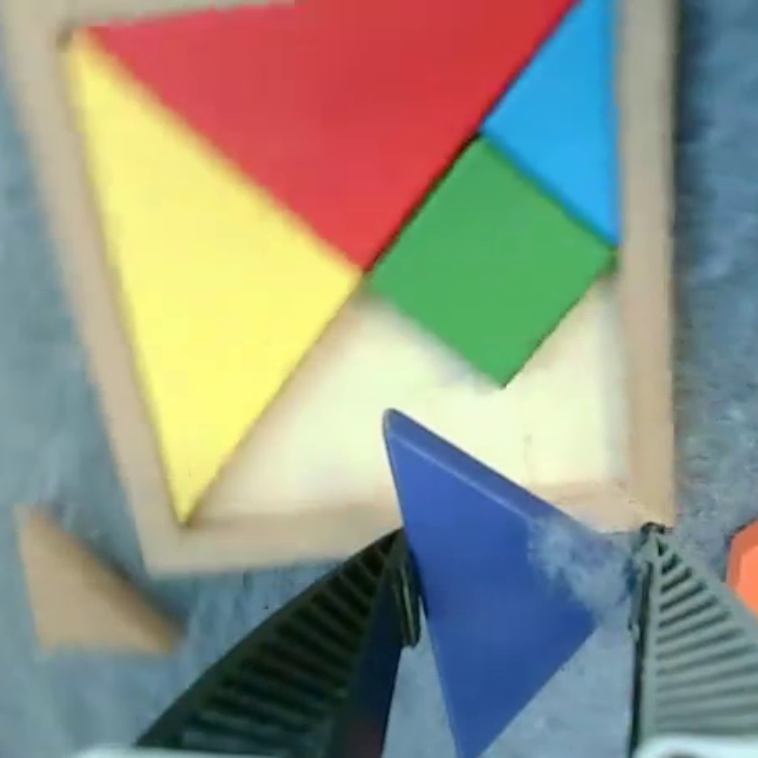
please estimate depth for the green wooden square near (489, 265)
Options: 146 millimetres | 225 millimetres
146 millimetres
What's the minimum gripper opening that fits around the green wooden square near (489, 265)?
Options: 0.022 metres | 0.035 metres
0.035 metres
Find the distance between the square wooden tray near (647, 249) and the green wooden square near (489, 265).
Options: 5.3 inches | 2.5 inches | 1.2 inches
1.2 inches
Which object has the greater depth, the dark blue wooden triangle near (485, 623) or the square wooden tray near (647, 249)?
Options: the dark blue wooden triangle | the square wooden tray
the square wooden tray
